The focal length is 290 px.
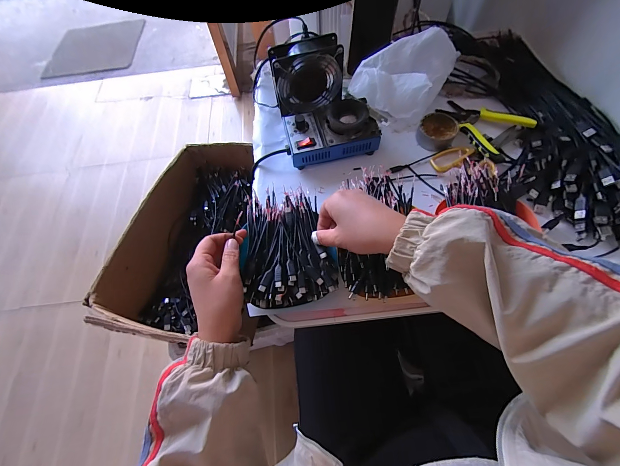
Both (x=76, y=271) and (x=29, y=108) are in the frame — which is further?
(x=29, y=108)

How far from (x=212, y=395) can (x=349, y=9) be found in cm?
62.1

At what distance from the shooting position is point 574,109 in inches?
18.63

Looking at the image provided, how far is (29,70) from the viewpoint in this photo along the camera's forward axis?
5.036ft

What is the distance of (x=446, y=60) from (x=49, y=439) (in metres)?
1.335

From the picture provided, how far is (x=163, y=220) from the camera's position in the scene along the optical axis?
71.1cm

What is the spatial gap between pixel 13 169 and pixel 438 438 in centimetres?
176.0

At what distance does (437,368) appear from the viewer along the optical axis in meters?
0.436

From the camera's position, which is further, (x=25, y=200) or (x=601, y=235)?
(x=25, y=200)

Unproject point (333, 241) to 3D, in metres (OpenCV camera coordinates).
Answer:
(0.028, 0.010, 0.333)

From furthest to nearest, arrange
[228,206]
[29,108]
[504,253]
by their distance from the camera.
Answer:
[29,108], [228,206], [504,253]

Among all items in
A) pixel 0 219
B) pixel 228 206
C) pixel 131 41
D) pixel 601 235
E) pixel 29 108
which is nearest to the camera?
pixel 601 235

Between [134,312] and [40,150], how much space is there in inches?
45.60

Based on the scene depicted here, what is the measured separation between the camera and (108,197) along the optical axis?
1.151 metres

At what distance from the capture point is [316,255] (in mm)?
376

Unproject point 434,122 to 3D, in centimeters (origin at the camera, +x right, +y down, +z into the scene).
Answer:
(21.8, -19.3, 50.5)

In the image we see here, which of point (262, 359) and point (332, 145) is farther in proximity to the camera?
point (262, 359)

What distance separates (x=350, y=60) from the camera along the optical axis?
549mm

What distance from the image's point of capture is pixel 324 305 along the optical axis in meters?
0.388

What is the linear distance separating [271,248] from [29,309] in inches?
42.49

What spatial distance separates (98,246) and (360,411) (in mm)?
1069

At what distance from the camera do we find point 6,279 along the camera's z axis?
101.6 centimetres

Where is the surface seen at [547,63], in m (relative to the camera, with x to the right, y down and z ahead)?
(0.465, -0.332, 0.563)
